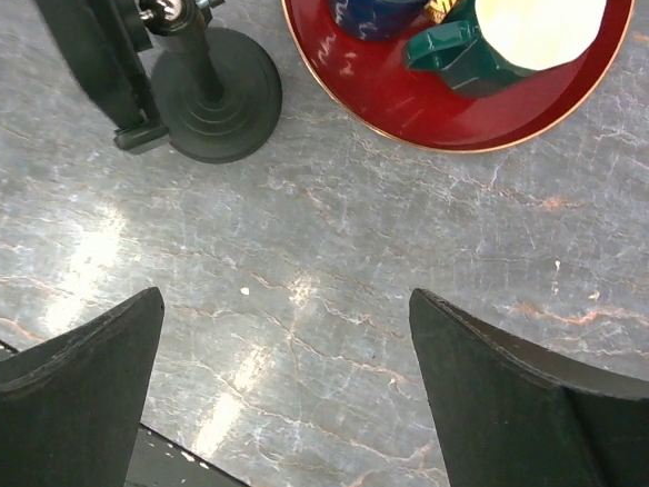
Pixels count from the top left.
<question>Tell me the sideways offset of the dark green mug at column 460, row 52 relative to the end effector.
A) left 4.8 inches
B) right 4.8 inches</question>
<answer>B</answer>
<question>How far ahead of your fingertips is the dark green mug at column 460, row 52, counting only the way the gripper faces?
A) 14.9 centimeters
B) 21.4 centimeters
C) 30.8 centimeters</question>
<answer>B</answer>
